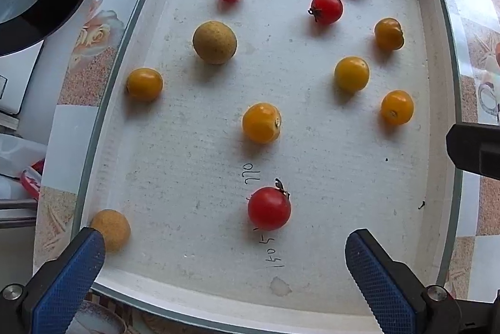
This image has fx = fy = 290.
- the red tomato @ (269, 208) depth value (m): 0.145
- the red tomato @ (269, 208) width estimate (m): 0.023
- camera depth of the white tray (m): 0.173
